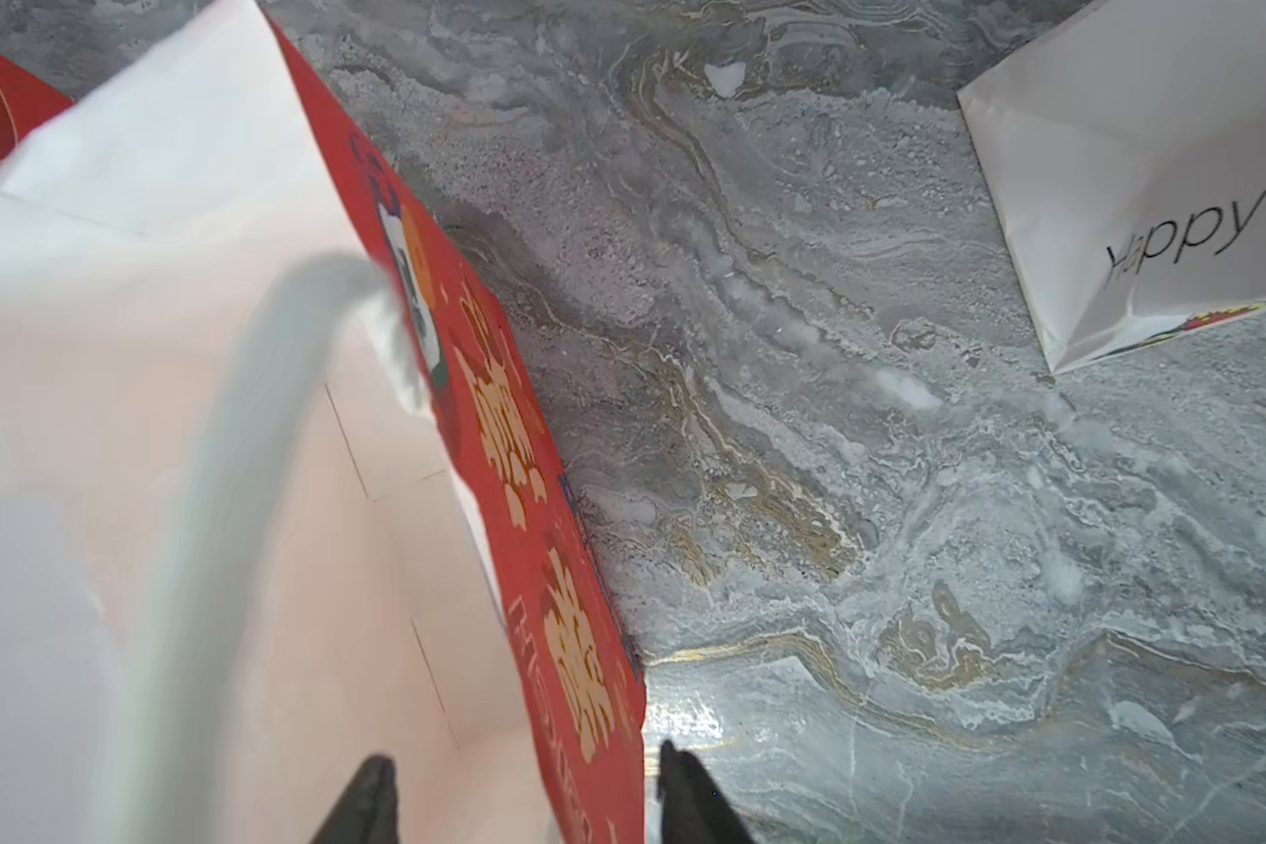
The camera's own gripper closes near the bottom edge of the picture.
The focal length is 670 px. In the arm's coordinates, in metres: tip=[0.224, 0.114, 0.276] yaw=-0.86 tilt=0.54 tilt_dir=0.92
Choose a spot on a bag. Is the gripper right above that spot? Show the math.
Bag: pixel (1244, 145)
Going straight down, the gripper lands at: (598, 550)
Gap right in the image ~ 0.233 m
Gap up in the image ~ 0.150 m
Image right, in the arm's axes = (cos(yaw), sin(yaw)) = (cos(-0.86), sin(-0.86)) = (0.652, -0.758)
Image up, in the arm's axes = (-sin(yaw), cos(yaw)) = (0.758, 0.652)
Move = gap right * image right + gap up * image up = 0.233 * (0.652, -0.758) + 0.150 * (0.758, 0.652) = (0.266, -0.079) m
Goal = tip + move = (0.224, 0.114) + (0.266, -0.079) = (0.490, 0.035) m
Length of the move = sqrt(0.266**2 + (-0.079)**2) = 0.277 m
Lined up (within 0.02 m)? 0.277 >= 0.02, so no
